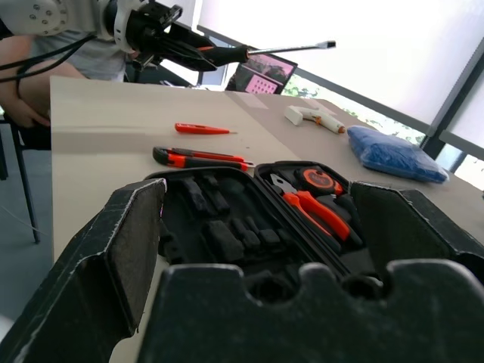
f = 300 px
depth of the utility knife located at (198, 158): 42.0 centimetres
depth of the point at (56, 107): 45.1 centimetres
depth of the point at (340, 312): 4.3 centimetres
